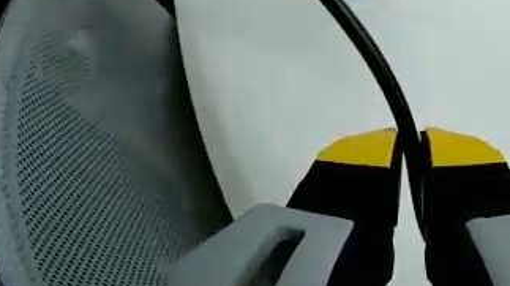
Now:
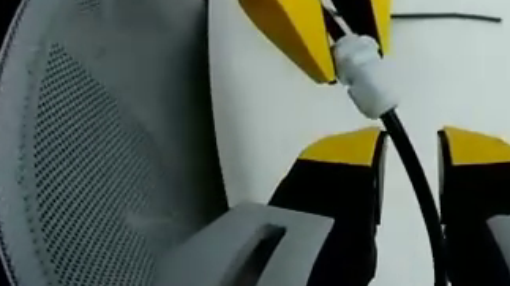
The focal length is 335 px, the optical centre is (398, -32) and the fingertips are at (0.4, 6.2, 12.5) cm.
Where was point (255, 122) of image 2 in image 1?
[236, 113]
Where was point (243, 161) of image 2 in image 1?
[232, 155]
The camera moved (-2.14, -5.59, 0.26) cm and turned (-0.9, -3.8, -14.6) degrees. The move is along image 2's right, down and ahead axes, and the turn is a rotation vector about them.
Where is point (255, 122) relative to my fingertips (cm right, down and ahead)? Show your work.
Match in image 1: (236, 113)
Lens distortion: too large to triangulate
Estimated depth ≈ 26.0 cm
Right of the camera ≈ -13.0 cm
Down from the camera ≈ 13.9 cm
Offset = (right, down, depth) − fingertips = (-13.0, 13.9, 26.0) − (0.4, 6.2, 12.5) = (-13.4, 7.7, 13.5) cm
Is that point where the fingertips would close? no
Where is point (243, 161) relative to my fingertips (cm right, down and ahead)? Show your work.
Match in image 1: (232, 155)
Lens distortion: too large to triangulate
Estimated depth ≈ 22.8 cm
Right of the camera ≈ -13.1 cm
Down from the camera ≈ 16.4 cm
Offset = (right, down, depth) − fingertips = (-13.1, 16.4, 22.8) − (0.4, 6.2, 12.5) = (-13.5, 10.2, 10.3) cm
Is that point where the fingertips would close? no
